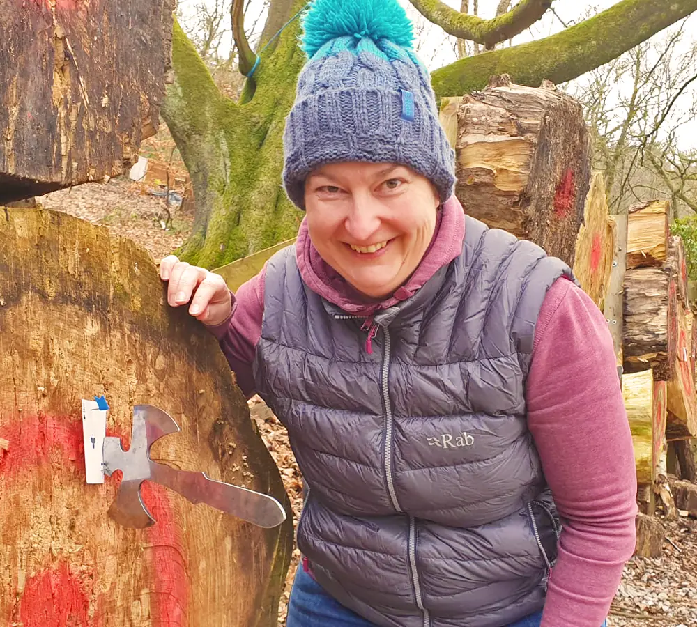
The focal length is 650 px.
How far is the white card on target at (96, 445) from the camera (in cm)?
138.2
